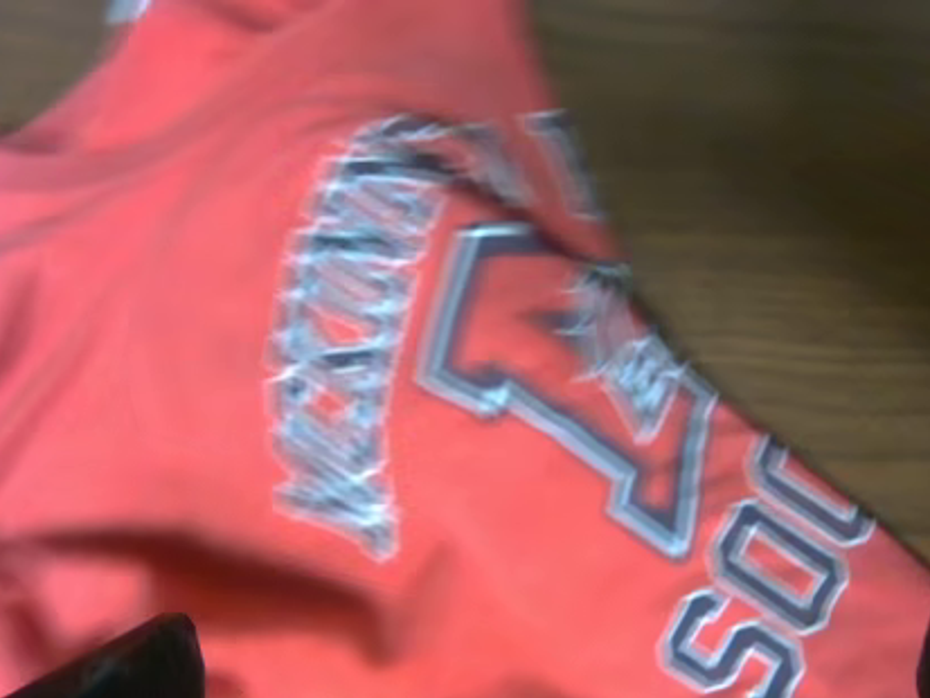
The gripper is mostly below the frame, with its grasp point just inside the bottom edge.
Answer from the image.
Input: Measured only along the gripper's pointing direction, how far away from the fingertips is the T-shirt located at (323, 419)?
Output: The gripper's remaining advance to be level with the T-shirt located at (323, 419) is 15.8 centimetres.
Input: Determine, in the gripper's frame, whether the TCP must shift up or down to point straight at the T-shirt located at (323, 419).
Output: To aim directly at the T-shirt located at (323, 419), the end effector must shift, in its own frame, down.
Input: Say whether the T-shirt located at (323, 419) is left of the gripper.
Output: Yes
